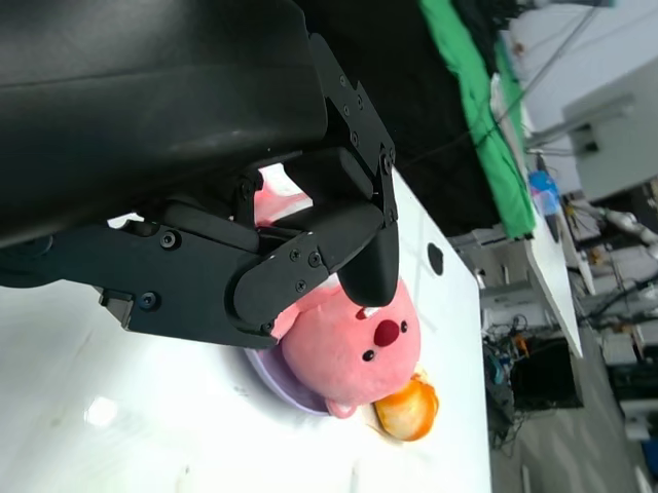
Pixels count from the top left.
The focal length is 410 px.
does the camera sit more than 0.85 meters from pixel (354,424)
No

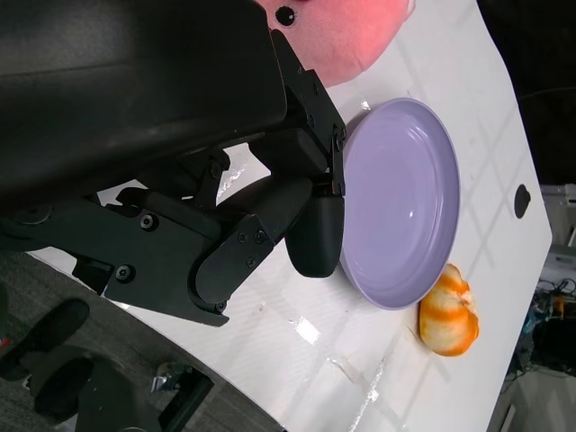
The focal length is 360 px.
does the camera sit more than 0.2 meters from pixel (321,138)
No

